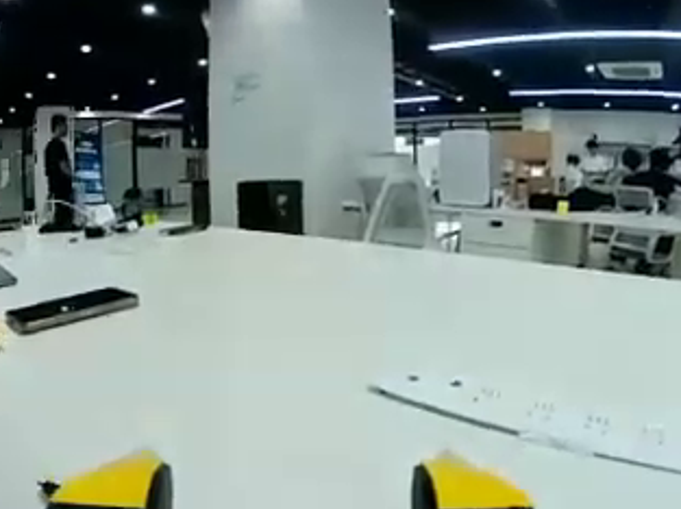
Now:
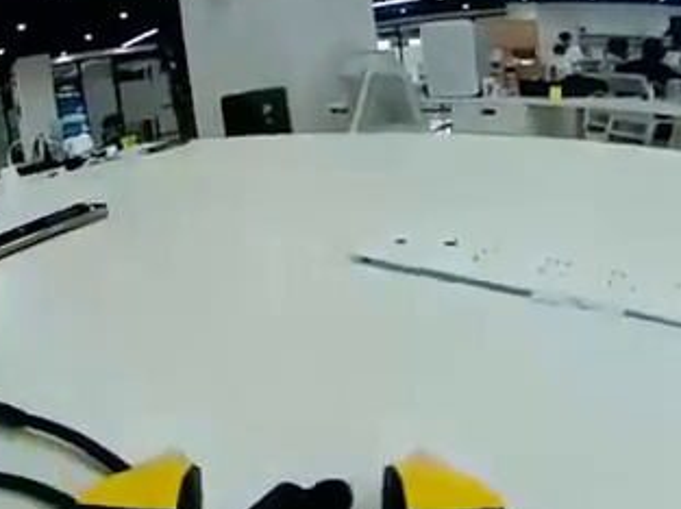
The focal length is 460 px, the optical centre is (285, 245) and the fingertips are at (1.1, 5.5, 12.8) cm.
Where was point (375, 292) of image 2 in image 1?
[388, 424]
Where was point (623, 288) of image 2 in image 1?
[596, 431]
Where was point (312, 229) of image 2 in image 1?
[331, 353]
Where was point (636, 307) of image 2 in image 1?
[604, 449]
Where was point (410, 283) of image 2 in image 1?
[417, 418]
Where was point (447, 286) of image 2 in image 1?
[449, 423]
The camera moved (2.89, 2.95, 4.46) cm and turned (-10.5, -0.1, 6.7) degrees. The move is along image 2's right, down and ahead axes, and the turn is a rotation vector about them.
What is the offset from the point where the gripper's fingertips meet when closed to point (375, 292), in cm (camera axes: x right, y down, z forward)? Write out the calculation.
Same point in image 1: (388, 424)
Lens distortion: too large to triangulate
Depth ≈ 25.6 cm
Right of the camera = (x - centre x) × depth / focal length = (375 - 285) × 25.6 / 460 = 5.0 cm
Down from the camera = (y - centre y) × depth / focal length = (292 - 245) × 25.6 / 460 = 2.6 cm
Offset = (right, down, depth) - fingertips = (5.0, 2.6, 25.6) - (1.1, 5.5, 12.8) = (3.9, -2.9, 12.8) cm
Would the fingertips close on that exact spot? no
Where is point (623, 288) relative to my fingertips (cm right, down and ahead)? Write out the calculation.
Same point in image 1: (596, 431)
Lens distortion: too large to triangulate
Depth ≈ 20.6 cm
Right of the camera ≈ 18.9 cm
Down from the camera ≈ 2.4 cm
Offset = (right, down, depth) - fingertips = (18.9, 2.4, 20.6) - (1.1, 5.5, 12.8) = (17.8, -3.1, 7.8) cm
Would the fingertips close on that exact spot? no
